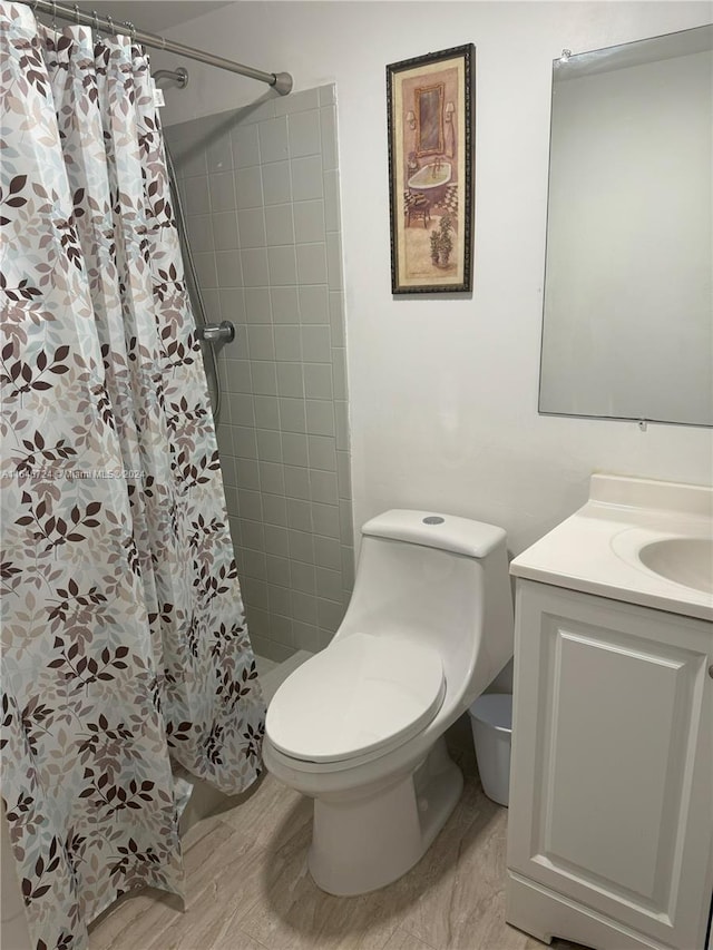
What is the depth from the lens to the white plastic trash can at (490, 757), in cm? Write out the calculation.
Opposite edges: (495, 693), (492, 802)
Real size parallel to the image plane ≈ 29.2 cm
Size in pixels = √((495 - 492)² + (802 - 693)²) = 109 px
Focal length ≈ 670 px
Depth = focal length × real size / size in pixels = 670 × 29.2 / 109 = 179.5 cm
